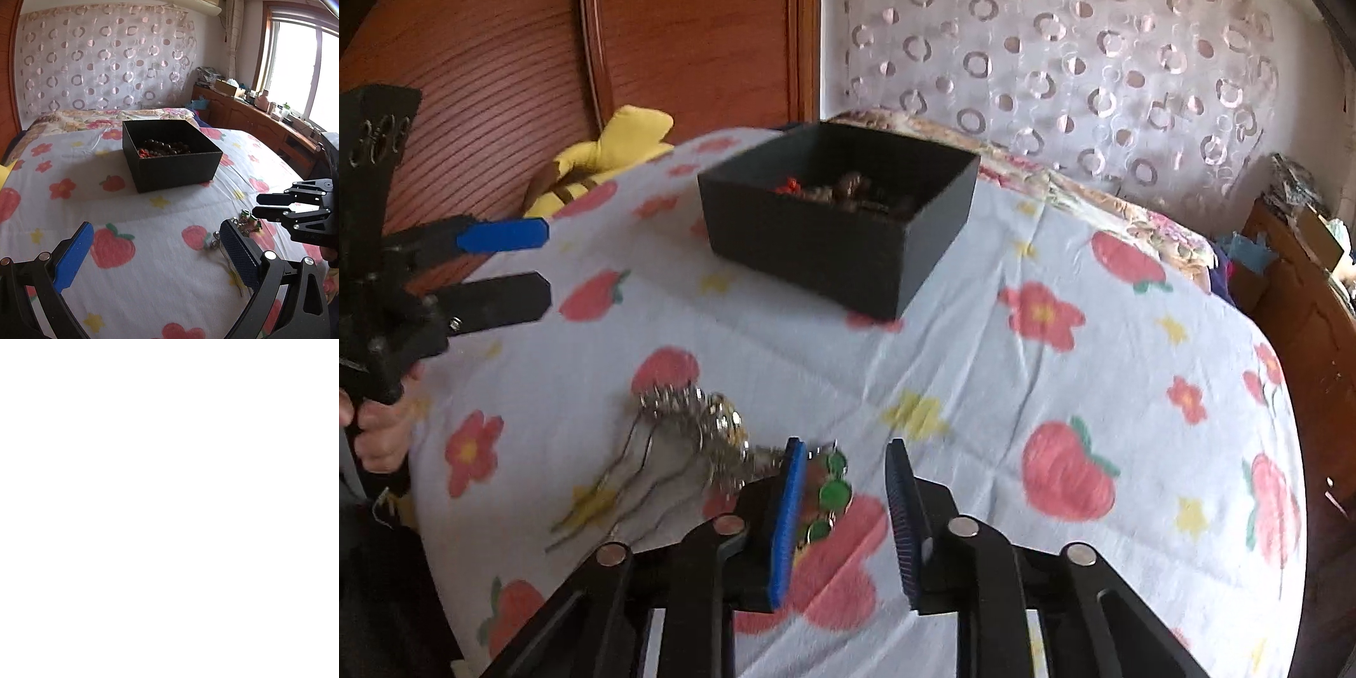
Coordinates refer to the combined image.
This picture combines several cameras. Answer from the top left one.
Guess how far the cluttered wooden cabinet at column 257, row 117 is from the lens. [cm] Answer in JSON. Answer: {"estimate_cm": 133.0}
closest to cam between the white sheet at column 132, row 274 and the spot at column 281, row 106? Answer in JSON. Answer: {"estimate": "white sheet at column 132, row 274"}
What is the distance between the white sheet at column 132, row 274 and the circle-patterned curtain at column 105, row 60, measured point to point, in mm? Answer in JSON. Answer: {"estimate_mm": 2068}
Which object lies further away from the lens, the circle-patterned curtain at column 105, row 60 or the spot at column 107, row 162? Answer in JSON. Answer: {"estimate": "circle-patterned curtain at column 105, row 60"}
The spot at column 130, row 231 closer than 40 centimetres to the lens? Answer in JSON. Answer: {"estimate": true}
